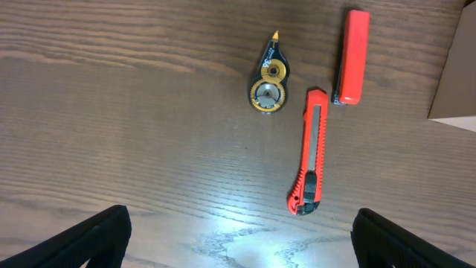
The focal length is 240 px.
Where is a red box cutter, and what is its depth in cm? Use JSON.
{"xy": [305, 196], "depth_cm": 28.2}
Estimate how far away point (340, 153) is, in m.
0.290
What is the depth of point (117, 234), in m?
0.090
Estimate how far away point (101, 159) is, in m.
0.314
